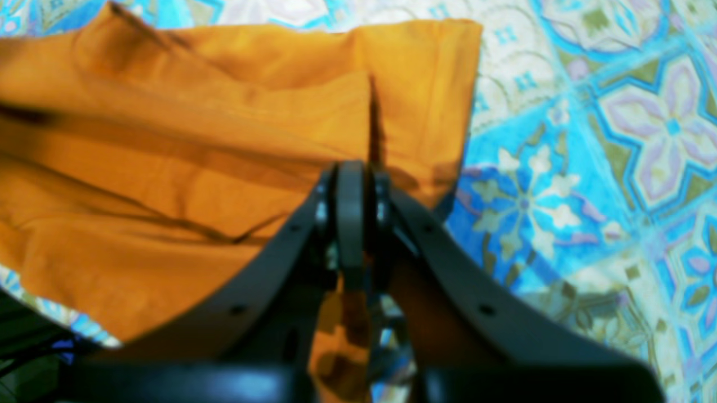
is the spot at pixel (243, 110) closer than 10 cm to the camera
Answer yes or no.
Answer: no
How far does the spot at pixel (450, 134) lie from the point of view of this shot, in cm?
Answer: 15.7
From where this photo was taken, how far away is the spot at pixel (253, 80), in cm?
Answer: 16.4
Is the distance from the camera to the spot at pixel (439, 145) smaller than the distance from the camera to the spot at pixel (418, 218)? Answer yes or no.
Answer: no
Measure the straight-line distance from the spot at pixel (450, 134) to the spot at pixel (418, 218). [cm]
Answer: 8.4
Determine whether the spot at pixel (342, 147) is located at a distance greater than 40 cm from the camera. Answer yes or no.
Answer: no
